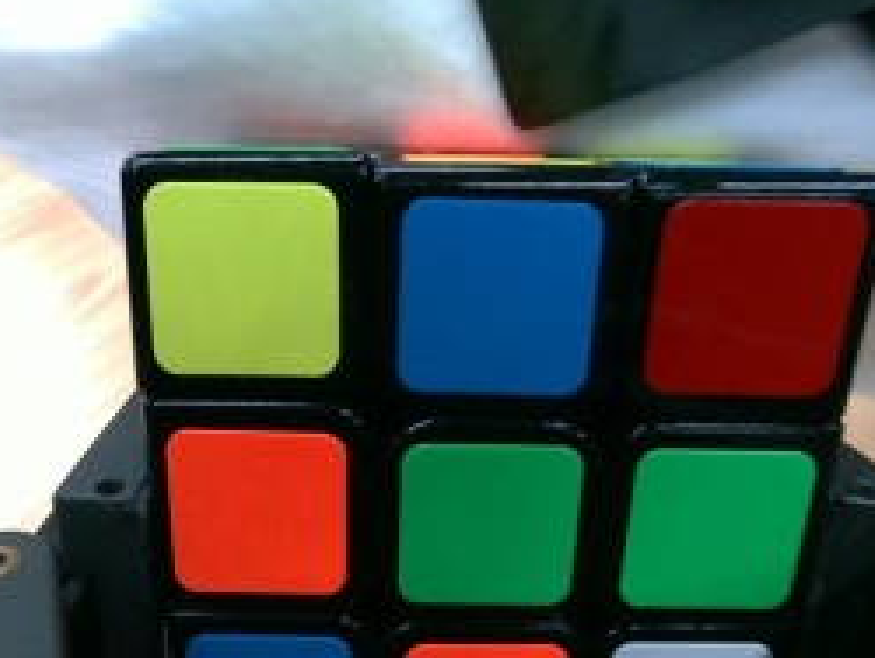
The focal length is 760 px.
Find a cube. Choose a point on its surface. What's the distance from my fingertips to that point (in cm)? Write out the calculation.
Where the fingertips would meet: pixel (434, 419), depth ≈ 11.2 cm
Cube: pixel (502, 460), depth ≈ 6.9 cm
Ahead = object depth - fingertip depth = 6.9 - 11.2 = -4.3 cm
Right of the fingertips ≈ 0.2 cm
Down from the fingertips ≈ 0.3 cm
Distance = √(ahead² + right² + down²) = √((-4.3)² + 0.2² + 0.3²) = 4.3 cm
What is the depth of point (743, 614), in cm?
7.2
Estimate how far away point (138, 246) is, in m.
0.066
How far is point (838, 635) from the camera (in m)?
0.074
